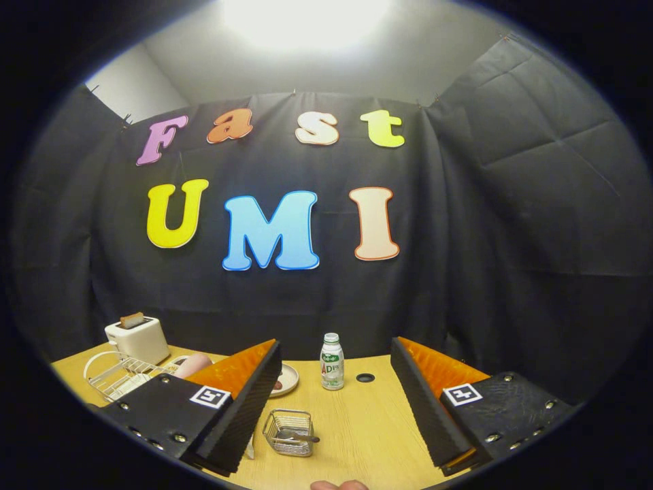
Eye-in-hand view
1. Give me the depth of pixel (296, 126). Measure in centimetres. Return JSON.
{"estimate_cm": 80.1}
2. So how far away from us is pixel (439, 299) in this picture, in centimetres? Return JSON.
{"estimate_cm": 75.5}
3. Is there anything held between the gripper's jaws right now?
No, the jaws are open and empty.
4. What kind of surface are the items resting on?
They are resting on a light wood-coloured tabletop.
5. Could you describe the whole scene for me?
Two gripper fingers with orange and black parts reach in over a light wooden table that holds a white toaster, a wire rack, a plate, a small wire basket and a white bottle with green on its label. Behind the table hangs a black cloth with large colourful letters spelling "Fast UMI". A bright light shines from the ceiling, and a bit of someone's fingers shows at the bottom edge.
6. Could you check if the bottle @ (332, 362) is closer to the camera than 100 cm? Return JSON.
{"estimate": true}
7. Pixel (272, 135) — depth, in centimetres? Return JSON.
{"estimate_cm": 78.8}
